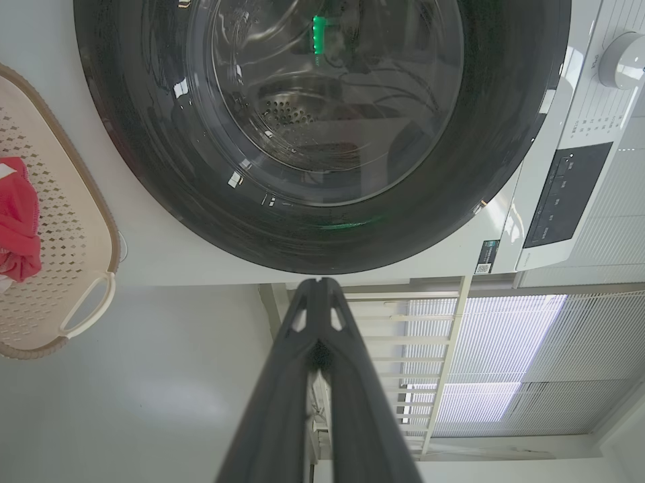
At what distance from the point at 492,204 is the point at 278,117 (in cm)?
30.3

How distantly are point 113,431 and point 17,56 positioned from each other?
2.151 feet

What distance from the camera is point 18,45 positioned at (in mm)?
333

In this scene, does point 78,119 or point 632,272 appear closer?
point 78,119

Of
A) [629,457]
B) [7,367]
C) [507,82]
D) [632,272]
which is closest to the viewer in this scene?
[507,82]

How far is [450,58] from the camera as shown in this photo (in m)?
0.34

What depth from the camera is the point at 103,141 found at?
399 mm

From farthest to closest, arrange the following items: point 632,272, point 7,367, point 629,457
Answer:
point 629,457 → point 632,272 → point 7,367

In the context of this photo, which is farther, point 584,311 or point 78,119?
point 584,311

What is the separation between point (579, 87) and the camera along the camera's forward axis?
34.3 cm

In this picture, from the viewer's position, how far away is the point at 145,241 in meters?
0.49

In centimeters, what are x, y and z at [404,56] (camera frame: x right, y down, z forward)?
(9.4, -21.1, 36.6)

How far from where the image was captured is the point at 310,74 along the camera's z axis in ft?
1.30

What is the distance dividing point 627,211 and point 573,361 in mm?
1100

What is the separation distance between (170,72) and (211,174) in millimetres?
121

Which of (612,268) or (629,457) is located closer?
(612,268)

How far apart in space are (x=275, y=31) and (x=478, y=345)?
7.134 feet

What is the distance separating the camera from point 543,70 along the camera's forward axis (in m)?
0.29

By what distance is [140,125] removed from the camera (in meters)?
0.35

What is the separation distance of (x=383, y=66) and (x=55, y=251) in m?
0.51

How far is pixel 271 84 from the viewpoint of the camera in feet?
1.32

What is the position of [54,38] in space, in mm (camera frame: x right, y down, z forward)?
(-291, -221, 329)

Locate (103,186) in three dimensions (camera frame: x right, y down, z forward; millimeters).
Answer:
(-301, -75, 439)
